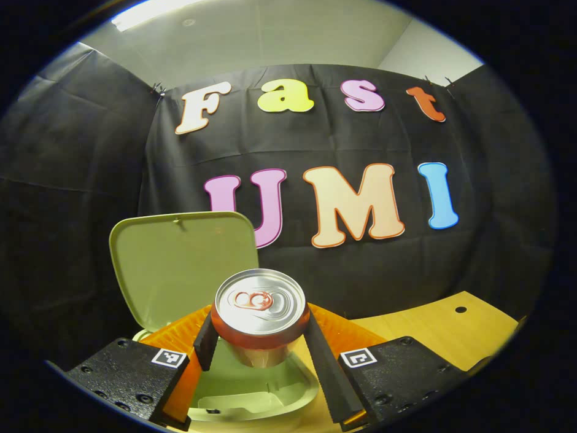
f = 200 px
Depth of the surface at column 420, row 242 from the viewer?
About 59.2 cm.

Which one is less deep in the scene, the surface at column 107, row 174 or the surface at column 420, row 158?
The surface at column 107, row 174.

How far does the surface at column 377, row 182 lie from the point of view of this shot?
About 62.2 cm.

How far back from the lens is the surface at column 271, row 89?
About 68.0 cm.

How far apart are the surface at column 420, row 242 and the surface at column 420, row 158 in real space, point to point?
About 35.5 cm.

